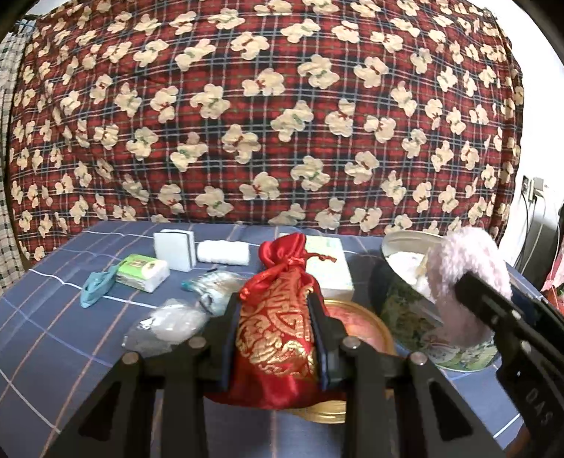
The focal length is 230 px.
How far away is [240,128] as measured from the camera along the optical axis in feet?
1.267

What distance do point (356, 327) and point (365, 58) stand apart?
1.537ft

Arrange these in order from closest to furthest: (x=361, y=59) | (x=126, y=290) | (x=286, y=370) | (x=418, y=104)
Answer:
(x=286, y=370), (x=126, y=290), (x=361, y=59), (x=418, y=104)

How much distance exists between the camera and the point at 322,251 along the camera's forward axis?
11.03 inches

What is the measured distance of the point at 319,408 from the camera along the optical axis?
0.346 feet

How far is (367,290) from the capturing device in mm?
298

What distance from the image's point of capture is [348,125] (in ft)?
1.309

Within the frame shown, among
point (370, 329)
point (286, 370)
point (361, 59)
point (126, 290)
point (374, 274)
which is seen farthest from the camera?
point (361, 59)

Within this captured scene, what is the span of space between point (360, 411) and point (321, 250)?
0.238m

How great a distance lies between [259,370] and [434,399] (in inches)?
2.57

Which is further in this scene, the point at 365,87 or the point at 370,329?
the point at 365,87

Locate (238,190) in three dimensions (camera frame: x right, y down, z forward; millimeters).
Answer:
(-86, -76, 440)

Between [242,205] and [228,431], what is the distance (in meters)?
0.399

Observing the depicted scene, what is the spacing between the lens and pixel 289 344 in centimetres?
8.0

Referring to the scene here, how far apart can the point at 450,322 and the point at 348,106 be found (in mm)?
405

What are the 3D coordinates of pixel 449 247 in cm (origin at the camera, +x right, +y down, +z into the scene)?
(10.2, 1.0, 11.0)

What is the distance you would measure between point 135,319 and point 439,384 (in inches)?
10.55

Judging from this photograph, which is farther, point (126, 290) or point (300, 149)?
point (300, 149)

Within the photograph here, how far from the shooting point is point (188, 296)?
0.814 ft

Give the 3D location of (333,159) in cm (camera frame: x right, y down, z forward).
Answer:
(10.3, -13.9, 42.7)

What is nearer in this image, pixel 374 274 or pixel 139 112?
pixel 374 274

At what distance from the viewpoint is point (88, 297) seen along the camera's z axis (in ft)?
0.618

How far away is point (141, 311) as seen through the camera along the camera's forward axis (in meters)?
0.211
